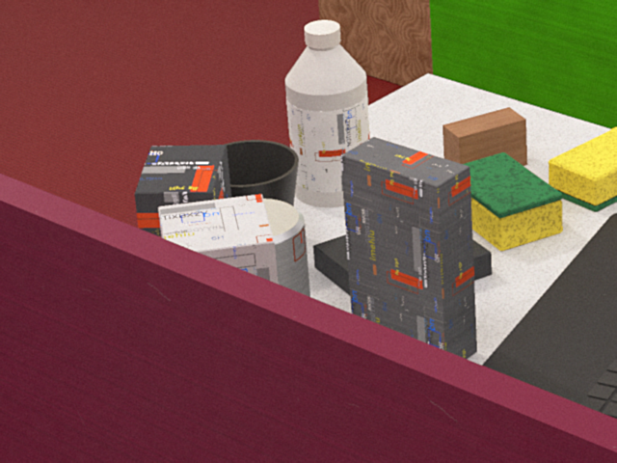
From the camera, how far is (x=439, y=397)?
1.003 m

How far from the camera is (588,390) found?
1710 millimetres

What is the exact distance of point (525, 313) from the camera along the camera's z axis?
1.816 metres

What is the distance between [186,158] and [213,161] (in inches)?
0.91

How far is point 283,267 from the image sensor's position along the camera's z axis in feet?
5.764

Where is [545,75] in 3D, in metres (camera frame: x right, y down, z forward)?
(0.327, -0.215, 3.212)

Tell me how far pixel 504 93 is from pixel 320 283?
1.422 metres

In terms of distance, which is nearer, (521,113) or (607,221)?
(607,221)

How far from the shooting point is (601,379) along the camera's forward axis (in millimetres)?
1719

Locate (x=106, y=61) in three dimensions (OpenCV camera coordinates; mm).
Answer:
(-406, -342, 4679)

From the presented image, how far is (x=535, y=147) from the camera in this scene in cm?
209.4

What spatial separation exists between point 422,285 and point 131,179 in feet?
8.192

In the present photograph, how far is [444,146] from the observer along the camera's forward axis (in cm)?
205.0

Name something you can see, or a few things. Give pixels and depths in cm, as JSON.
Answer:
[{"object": "sponge", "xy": [512, 203], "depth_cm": 192.2}, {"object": "bottle", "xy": [325, 113], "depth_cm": 197.5}]

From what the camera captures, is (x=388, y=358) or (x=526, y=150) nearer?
(x=388, y=358)

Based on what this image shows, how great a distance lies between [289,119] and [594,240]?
0.944 feet

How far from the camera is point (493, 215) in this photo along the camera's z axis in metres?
1.920

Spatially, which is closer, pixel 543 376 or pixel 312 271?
pixel 543 376
